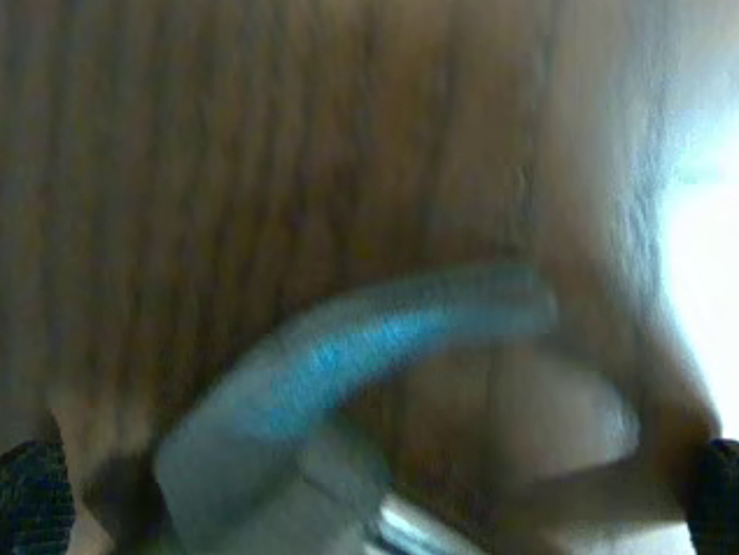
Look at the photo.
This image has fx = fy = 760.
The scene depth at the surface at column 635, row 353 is 9.0 cm.
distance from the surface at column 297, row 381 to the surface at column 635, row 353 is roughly 4.0 cm
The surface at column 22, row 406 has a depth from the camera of 9.5 cm.
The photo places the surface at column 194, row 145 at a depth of 8.3 cm.
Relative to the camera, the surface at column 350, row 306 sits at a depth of 8.8 cm.
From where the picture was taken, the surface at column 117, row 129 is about 8.2 cm away.
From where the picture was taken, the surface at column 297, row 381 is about 8.5 cm away.
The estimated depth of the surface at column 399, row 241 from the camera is 8.6 cm.
